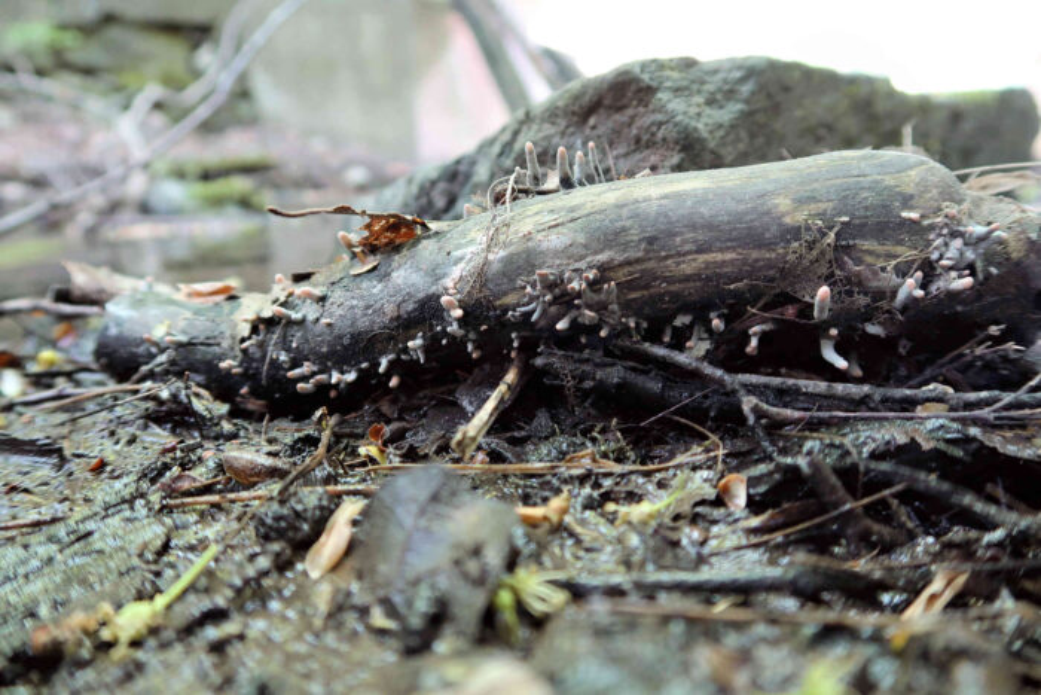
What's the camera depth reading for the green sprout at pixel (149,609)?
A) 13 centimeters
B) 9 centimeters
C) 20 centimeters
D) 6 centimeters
C)
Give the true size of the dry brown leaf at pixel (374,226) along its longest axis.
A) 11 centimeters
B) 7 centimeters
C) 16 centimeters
B)
